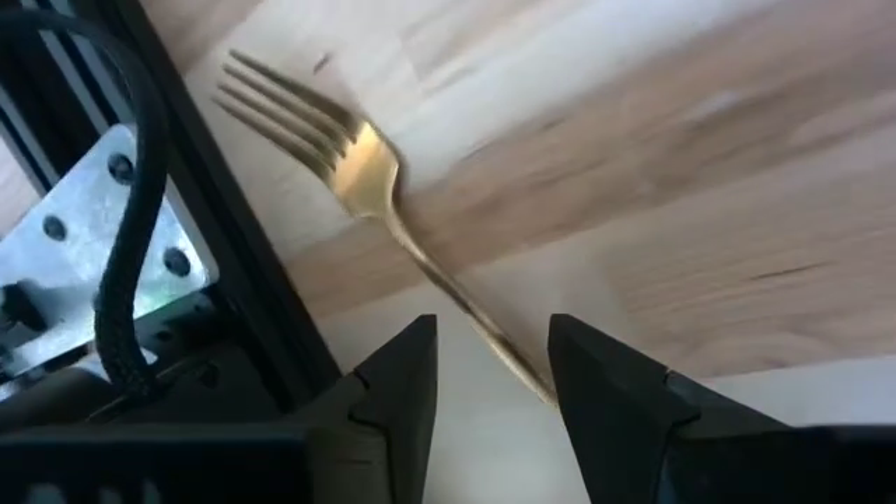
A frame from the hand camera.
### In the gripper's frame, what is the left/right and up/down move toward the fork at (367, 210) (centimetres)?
Left 3.6 cm / up 2.2 cm.

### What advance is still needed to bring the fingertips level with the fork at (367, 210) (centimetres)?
3.6 cm.

